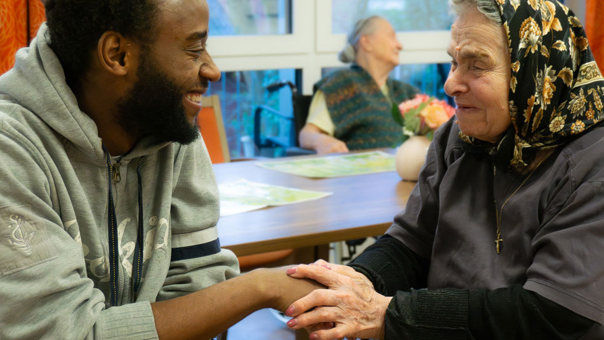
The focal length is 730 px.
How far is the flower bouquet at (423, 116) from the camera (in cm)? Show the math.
Edge pixels: (391, 113), (454, 113)
Actual span ≈ 21.3 cm
Span in pixels = 454 − 391 = 63 px
Distance = focal length × actual span ÷ span in pixels = 730 × 21.3 ÷ 63 = 246.8 cm
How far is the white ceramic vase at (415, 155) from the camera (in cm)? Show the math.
Edge pixels: (417, 135), (403, 180)
Actual span ≈ 15.6 cm
Span in pixels = √((417 − 403)² + (180 − 135)²) = 47 px
Distance = focal length × actual span ÷ span in pixels = 730 × 15.6 ÷ 47 = 242.3 cm
